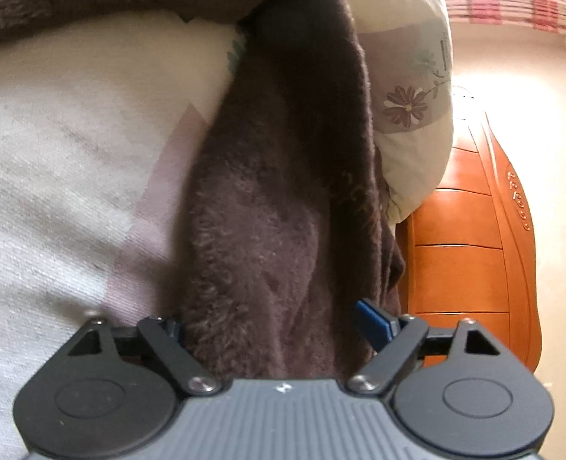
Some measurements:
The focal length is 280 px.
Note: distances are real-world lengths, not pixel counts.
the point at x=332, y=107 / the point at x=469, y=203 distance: 1082mm
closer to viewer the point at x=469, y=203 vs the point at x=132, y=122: The point at x=132, y=122
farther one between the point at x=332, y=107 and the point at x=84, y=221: The point at x=332, y=107
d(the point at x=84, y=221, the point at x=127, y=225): 19mm
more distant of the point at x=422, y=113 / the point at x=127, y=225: The point at x=422, y=113
